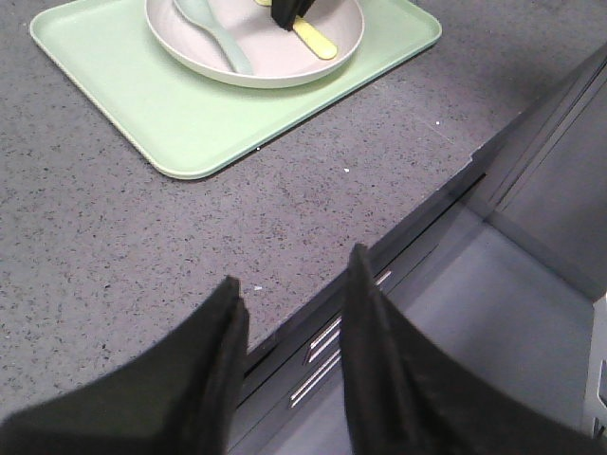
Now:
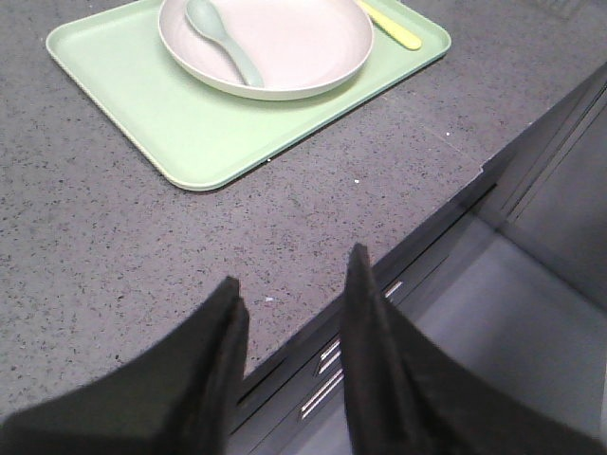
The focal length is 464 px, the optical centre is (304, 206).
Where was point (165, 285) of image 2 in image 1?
[153, 274]
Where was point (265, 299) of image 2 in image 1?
[254, 287]
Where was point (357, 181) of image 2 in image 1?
[346, 170]
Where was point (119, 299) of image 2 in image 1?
[106, 288]
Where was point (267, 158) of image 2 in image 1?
[257, 147]
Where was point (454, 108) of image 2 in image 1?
[444, 97]
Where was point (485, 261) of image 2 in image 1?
[473, 251]
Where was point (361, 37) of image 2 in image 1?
[352, 25]
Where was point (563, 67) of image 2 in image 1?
[553, 57]
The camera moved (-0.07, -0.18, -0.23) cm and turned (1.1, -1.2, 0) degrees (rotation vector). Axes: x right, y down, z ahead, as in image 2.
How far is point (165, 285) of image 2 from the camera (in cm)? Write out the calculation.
Match in image 1: (153, 274)
Lens distortion: small
Without the rotation = (153, 274) rotated by (-1.1, 1.2, 0) degrees = (163, 283)
Shift in x = 163 - 165 = -2 px, too small to triangulate
Depth ≈ 33.3 cm
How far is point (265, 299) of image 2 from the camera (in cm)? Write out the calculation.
Match in image 1: (254, 287)
Lens distortion: small
Without the rotation = (254, 287) rotated by (-1.1, 1.2, 0) degrees = (264, 296)
Shift in y = 296 - 299 = -3 px, too small to triangulate
Depth ≈ 33.5 cm
